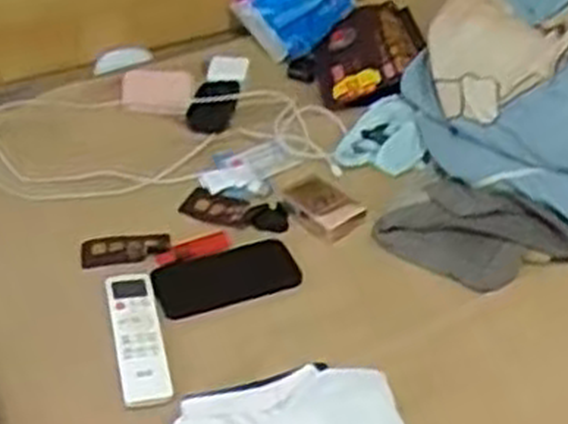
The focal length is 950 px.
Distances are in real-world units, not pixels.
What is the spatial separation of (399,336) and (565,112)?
295mm

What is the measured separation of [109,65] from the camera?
3.876 feet

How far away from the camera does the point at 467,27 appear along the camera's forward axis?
1.094 m

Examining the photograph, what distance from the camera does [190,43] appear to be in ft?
4.073

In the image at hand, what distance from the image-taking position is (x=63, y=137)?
107.2 centimetres

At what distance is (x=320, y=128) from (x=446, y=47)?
0.592 feet

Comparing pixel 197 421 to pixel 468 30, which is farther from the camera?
pixel 468 30

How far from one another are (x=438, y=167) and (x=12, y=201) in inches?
18.58

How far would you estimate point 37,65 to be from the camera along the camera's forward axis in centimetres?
117.5

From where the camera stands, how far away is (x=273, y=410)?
763mm

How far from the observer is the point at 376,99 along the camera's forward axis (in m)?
1.141

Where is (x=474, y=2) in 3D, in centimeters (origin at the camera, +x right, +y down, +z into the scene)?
(22.4, -24.5, 111.3)

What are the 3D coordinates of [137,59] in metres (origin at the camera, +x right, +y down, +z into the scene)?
(-0.181, -0.188, 1.197)

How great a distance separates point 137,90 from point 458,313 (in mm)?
504

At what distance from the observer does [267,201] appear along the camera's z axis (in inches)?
41.00

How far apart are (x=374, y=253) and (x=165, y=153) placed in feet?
0.998

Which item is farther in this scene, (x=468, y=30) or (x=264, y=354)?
(x=468, y=30)

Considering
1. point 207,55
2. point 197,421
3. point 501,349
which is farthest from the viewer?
point 207,55

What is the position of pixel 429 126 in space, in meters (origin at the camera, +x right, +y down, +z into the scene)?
(0.166, -0.097, 1.079)

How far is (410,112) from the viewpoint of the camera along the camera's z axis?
1.087 m

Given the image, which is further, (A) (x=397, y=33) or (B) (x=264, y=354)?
(A) (x=397, y=33)

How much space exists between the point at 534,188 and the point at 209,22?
500 mm

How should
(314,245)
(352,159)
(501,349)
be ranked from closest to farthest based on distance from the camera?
(501,349) → (314,245) → (352,159)
